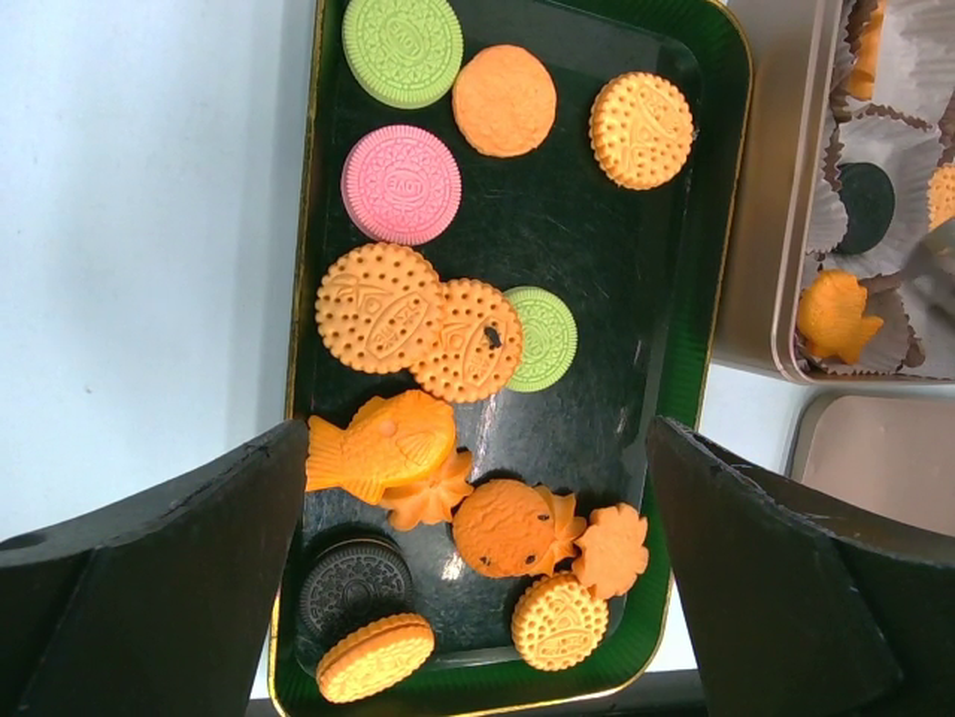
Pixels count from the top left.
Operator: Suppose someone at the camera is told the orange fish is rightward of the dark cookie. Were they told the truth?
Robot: no
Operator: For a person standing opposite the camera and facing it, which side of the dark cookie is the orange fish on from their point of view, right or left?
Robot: right
